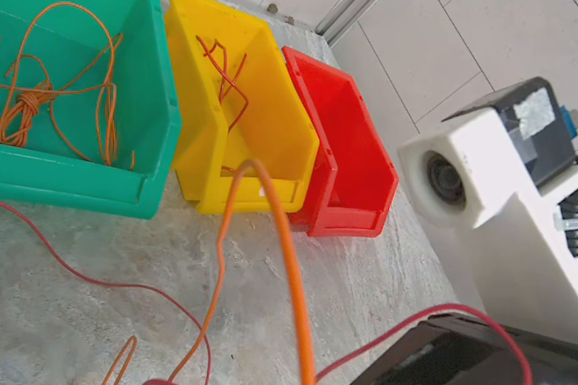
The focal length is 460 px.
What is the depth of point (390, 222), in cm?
60.1
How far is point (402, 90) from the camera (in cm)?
72.2
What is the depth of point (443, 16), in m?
0.673
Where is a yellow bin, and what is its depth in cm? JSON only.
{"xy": [261, 121], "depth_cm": 45.0}
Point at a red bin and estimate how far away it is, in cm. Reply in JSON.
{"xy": [352, 183], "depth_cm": 52.2}
